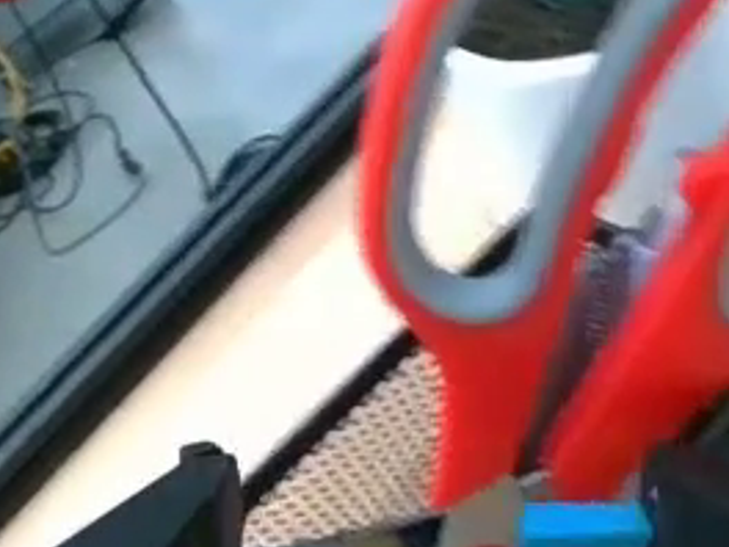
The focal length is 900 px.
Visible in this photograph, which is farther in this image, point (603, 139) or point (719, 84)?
point (719, 84)

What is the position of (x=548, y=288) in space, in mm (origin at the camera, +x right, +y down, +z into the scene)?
(25, 2, 121)

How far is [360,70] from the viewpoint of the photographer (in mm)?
373

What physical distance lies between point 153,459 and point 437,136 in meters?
0.161

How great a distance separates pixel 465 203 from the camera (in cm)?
32.0

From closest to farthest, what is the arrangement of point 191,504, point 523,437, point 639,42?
point 191,504 → point 639,42 → point 523,437

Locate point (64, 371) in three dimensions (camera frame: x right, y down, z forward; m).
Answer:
(-0.106, 0.035, 0.314)

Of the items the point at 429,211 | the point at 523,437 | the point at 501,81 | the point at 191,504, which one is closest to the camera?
the point at 191,504

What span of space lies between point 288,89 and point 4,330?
839mm

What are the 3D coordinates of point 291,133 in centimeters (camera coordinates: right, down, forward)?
(-2.9, -5.5, 36.0)

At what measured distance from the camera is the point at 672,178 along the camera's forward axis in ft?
0.848

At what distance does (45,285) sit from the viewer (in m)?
1.973

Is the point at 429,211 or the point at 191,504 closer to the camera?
the point at 191,504

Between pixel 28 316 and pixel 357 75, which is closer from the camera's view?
pixel 357 75

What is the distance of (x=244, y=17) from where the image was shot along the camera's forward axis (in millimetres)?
2429

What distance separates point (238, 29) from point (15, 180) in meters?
0.709

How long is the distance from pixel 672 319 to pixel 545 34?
0.162m

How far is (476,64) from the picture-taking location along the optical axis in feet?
0.814

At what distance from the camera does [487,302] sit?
0.125 m

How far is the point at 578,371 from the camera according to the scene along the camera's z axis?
130mm

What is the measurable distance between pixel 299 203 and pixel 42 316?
1.686 m

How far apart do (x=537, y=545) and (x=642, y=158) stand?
0.172m

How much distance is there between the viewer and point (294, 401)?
0.290 meters
